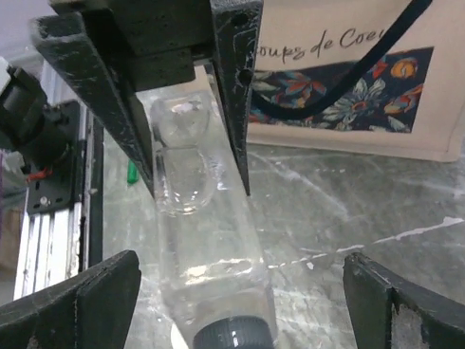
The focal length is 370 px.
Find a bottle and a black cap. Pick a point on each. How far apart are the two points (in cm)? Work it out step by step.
Bottle: pixel (215, 286), depth: about 15.5 cm
Black cap: pixel (234, 348), depth: about 15.0 cm
Difference across the image: about 2.5 cm
Depth difference = 15.5 - 15.0 = 0.5 cm
Total distance = sqrt(difference across the image^2 + depth difference^2) = sqrt(2.5^2 + 0.5^2) = 2.5 cm
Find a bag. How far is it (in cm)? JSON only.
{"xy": [412, 106], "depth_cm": 41.0}
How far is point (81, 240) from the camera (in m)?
0.50
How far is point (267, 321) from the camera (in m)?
0.17
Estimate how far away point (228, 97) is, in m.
0.19
